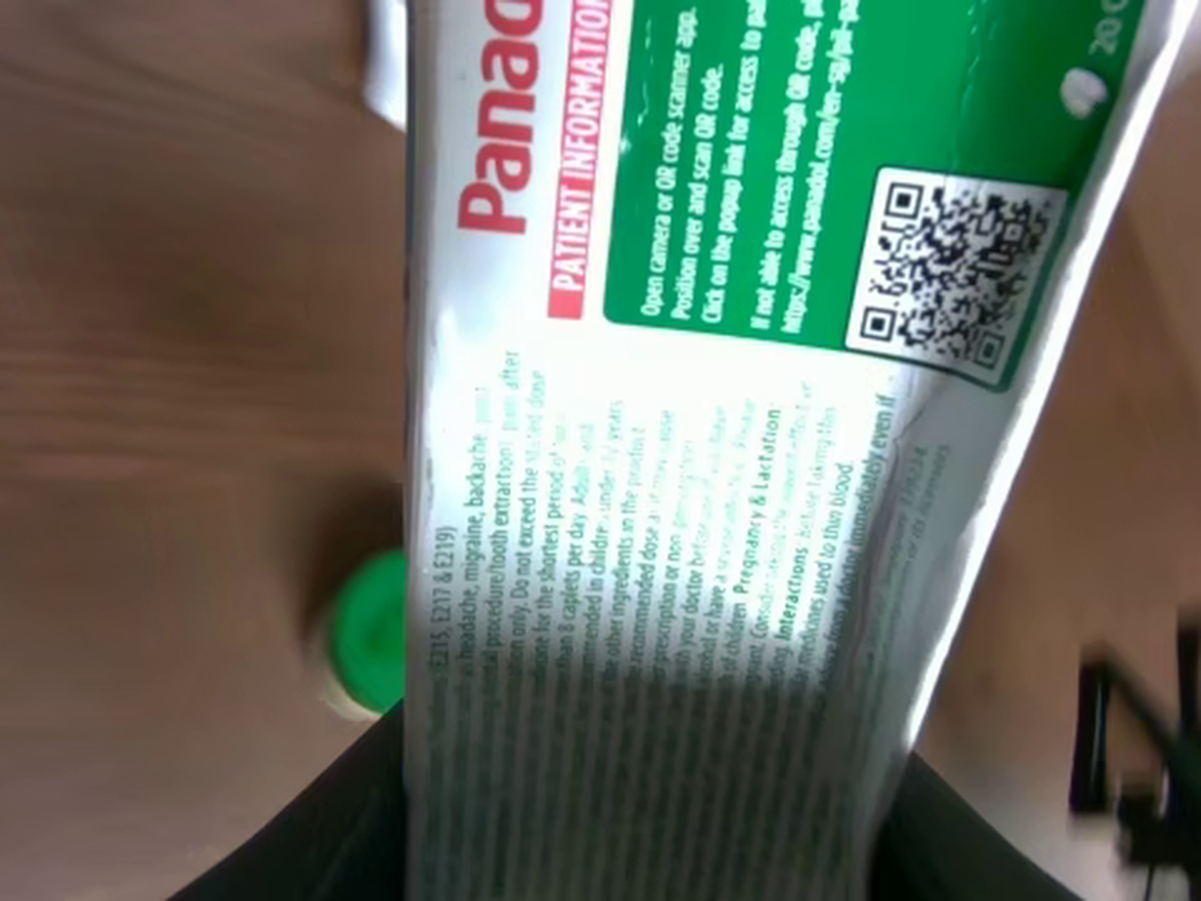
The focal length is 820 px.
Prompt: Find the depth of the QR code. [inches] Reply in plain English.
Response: I'd estimate 2.3 inches.

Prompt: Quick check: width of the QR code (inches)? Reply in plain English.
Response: I'd say 0.5 inches.

